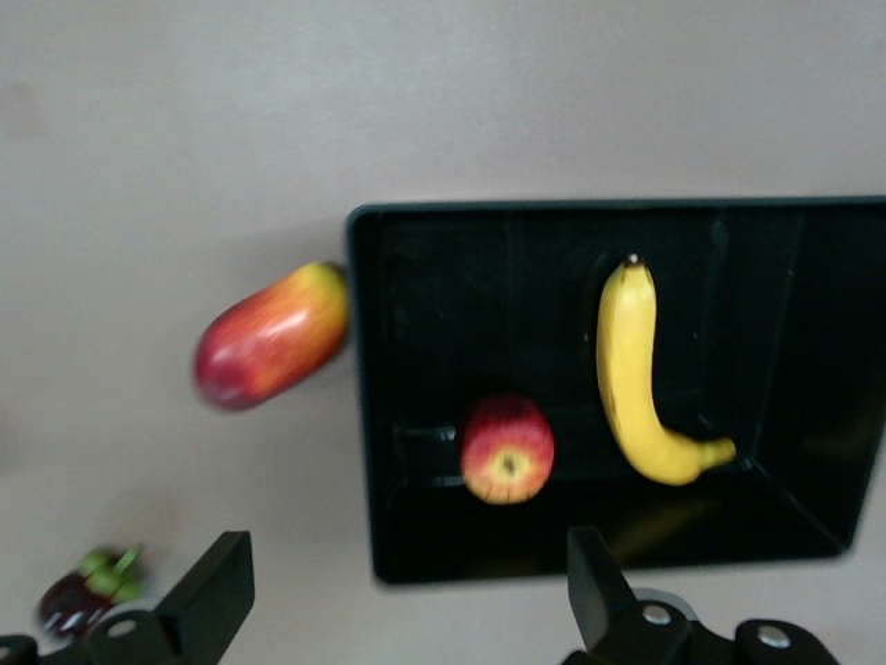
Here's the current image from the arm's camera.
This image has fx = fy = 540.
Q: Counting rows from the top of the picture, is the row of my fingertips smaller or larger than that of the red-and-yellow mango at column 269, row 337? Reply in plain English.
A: The row number is larger for the fingertips.
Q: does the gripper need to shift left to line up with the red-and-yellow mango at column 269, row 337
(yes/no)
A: yes
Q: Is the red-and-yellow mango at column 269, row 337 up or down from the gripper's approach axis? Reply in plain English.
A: For pointing at the red-and-yellow mango at column 269, row 337, the required vertical shift in the gripper frame is up.
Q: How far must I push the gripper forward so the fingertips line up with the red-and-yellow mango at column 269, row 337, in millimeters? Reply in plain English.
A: The approach-axis offset between the TCP and the red-and-yellow mango at column 269, row 337 is 169 mm.
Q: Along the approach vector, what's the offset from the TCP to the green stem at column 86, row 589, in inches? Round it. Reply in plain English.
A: The gripper's remaining advance to be level with the green stem at column 86, row 589 is 9 in.
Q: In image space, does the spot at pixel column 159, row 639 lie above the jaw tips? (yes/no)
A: No.
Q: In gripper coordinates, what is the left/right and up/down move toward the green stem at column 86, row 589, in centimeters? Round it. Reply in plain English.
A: The sideways and vertical offset from the gripper's axis to the green stem at column 86, row 589 is 26 cm left and 15 cm down.
